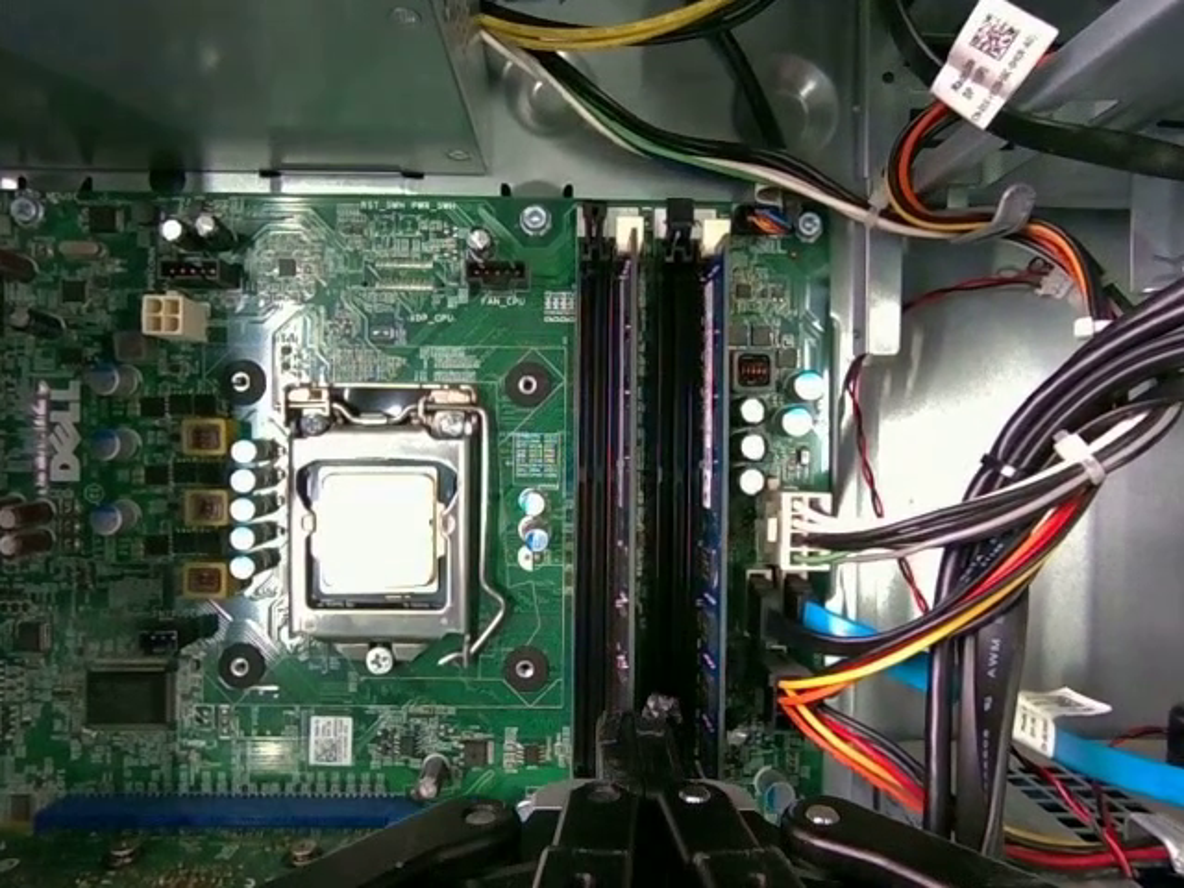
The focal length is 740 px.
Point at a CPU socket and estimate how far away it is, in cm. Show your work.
Pixel: (380, 526)
Opposite edges: (291, 522), (472, 522)
Apparent span = 472 - 291 = 181 px
Real span ≈ 4.6 cm
Depth = focal length · real span / apparent span = 740 · 4.6 / 181 = 18.8 cm
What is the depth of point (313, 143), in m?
0.18
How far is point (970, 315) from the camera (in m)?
0.21
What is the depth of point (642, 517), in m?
0.19
